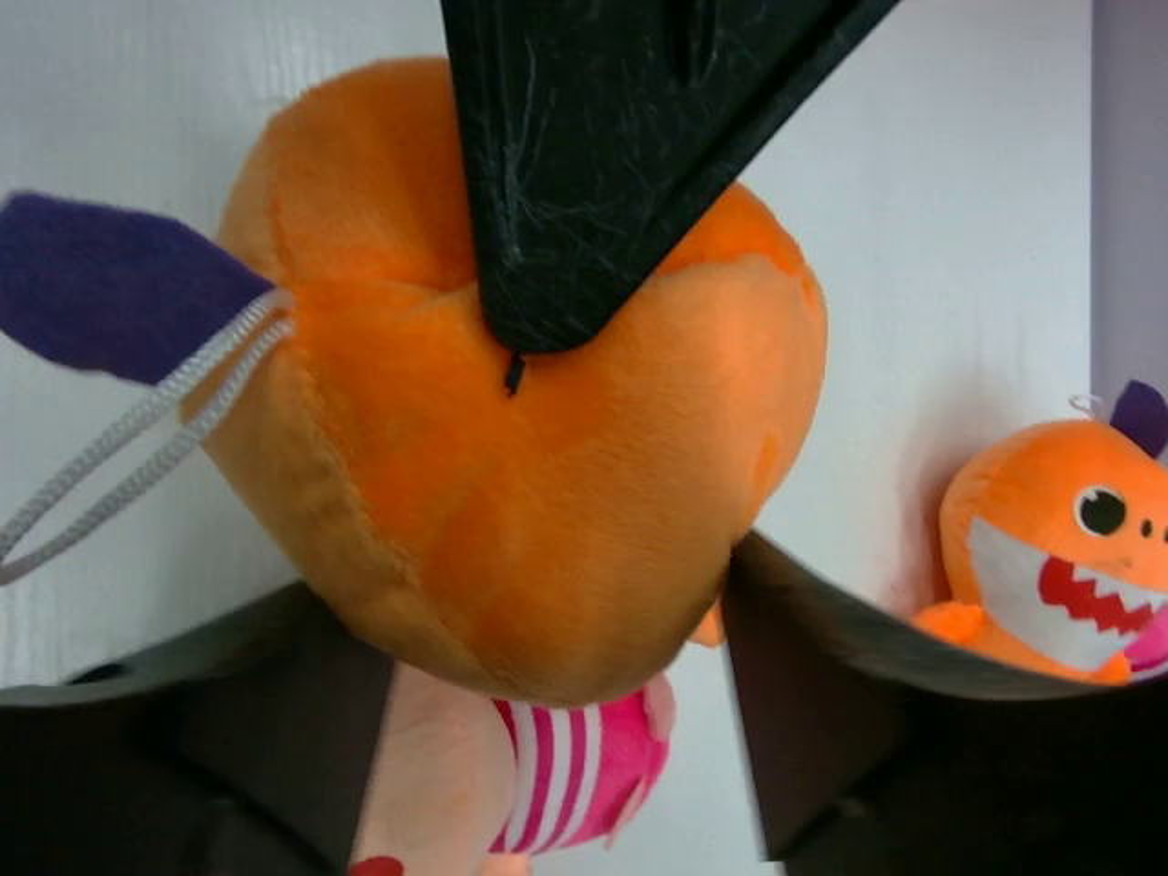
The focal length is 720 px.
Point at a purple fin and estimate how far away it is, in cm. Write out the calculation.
Pixel: (112, 291)
Opposite edges: (110, 372), (144, 213)
Span in pixels = sqrt((144 - 110)**2 + (372 - 213)**2) = 163 px
Physical span ~ 1.9 cm
Depth = focal length * physical span / span in pixels = 720 * 1.9 / 163 = 8.4 cm
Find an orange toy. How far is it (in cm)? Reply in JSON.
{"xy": [1055, 515], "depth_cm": 34.4}
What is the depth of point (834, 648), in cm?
8.1
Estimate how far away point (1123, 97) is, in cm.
47.6
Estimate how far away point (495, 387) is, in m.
0.092
